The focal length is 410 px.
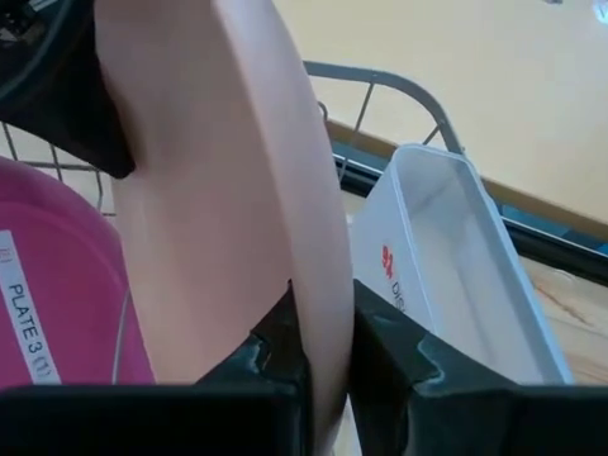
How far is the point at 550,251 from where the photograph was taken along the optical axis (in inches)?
16.83

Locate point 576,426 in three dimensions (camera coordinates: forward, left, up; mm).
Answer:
(35, -23, -17)

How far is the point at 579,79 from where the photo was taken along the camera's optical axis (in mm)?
639

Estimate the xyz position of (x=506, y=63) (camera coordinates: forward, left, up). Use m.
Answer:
(0.612, -0.298, 0.242)

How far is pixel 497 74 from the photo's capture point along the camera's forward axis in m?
0.588

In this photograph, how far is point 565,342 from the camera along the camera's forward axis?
37.3 centimetres

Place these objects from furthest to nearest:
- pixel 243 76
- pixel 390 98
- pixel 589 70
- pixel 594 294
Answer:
pixel 589 70
pixel 390 98
pixel 594 294
pixel 243 76

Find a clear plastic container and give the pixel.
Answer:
(456, 241)

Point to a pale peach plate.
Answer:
(229,177)

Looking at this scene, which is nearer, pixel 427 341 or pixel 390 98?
pixel 427 341

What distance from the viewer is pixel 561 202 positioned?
1.550ft

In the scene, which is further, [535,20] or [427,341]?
[535,20]

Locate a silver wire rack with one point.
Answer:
(403, 84)

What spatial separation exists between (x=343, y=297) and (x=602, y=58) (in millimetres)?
846

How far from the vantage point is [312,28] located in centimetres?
53.7

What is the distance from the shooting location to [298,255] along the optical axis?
0.068 meters

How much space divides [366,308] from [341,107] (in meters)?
0.416

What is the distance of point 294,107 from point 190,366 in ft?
0.445

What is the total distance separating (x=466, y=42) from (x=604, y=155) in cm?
24.7

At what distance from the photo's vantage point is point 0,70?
5.86 inches
